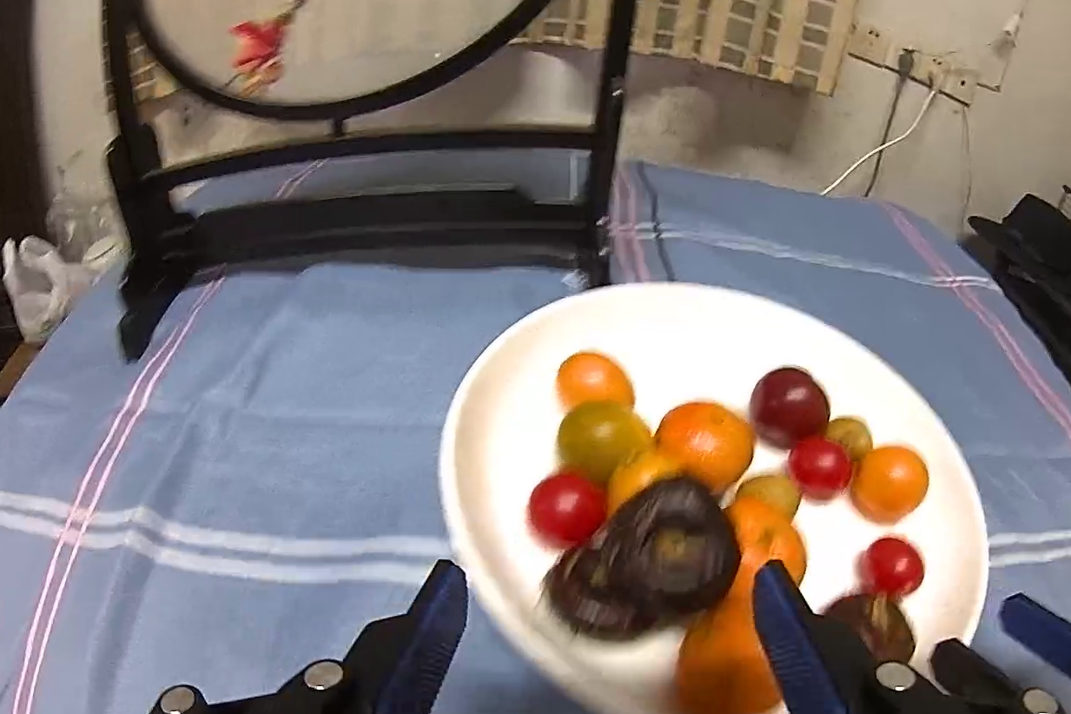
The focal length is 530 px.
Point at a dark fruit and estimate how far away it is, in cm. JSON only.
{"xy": [787, 400], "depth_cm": 24.3}
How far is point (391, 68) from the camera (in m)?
0.238
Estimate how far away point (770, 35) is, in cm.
66.9
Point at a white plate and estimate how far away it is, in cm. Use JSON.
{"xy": [685, 341], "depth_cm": 30.0}
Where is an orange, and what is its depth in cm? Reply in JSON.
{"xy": [714, 443], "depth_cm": 21.9}
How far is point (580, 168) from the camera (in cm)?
48.0
